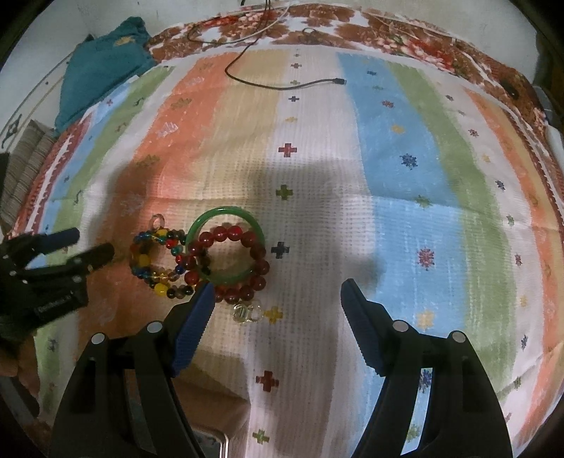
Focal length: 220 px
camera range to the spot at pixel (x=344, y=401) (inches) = 5.1
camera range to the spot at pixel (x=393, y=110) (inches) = 10.0
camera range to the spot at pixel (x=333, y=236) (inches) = 7.3
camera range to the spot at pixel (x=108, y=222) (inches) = 8.4
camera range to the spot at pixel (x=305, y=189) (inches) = 8.1
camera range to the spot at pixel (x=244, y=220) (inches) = 7.9
